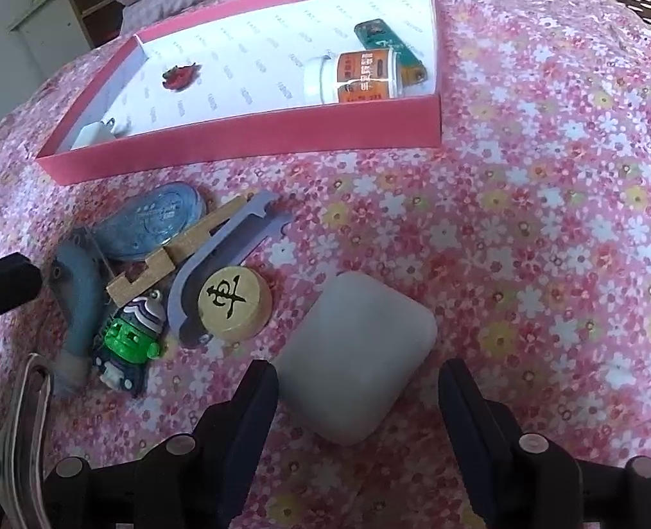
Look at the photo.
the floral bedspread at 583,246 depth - 5.3 inches
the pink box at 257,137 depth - 7.5 inches
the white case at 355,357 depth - 4.8 inches
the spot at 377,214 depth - 6.6 inches
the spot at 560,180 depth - 6.0 inches
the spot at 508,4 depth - 8.7 inches
